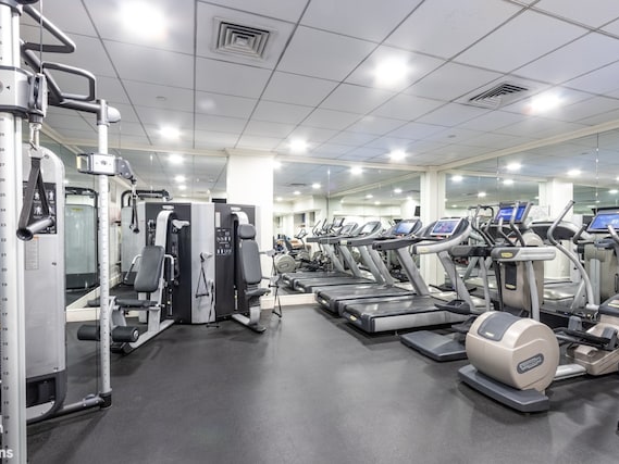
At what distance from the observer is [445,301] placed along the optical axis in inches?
190

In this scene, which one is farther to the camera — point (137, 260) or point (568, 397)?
point (137, 260)

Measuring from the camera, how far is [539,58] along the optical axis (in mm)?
2852

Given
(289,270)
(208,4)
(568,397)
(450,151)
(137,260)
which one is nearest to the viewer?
(208,4)

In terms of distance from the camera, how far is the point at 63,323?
2.32m

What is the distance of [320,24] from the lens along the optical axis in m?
2.43

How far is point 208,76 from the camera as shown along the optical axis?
325 centimetres

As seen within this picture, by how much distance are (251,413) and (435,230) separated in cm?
321

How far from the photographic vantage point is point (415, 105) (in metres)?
3.99

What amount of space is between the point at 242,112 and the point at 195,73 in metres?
1.06

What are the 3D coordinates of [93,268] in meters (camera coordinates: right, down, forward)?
(-4.60, 0.78, 6.91)

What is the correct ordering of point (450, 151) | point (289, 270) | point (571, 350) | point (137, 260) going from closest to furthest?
point (571, 350)
point (137, 260)
point (450, 151)
point (289, 270)

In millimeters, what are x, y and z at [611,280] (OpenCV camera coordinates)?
(4643, 750, 4931)

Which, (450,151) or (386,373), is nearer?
(386,373)

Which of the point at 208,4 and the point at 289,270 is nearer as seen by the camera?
the point at 208,4

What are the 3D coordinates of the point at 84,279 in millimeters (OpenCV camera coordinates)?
(-4517, 958, 6526)

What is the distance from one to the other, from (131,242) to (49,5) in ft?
19.7

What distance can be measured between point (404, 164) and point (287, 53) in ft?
16.9

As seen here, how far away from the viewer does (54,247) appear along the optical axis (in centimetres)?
228

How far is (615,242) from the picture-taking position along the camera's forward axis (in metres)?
2.99

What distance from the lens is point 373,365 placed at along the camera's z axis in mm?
3343

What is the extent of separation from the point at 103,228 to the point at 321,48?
7.41ft

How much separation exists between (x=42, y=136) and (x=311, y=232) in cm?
653
